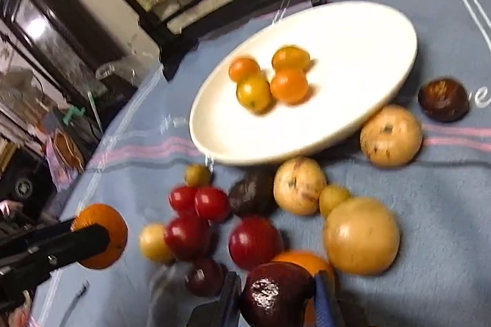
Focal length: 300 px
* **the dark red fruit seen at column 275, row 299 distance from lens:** 10.6cm
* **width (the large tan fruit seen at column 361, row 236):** 4.5cm
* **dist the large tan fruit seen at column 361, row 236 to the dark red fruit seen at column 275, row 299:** 7.1cm
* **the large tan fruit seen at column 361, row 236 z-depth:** 15.6cm
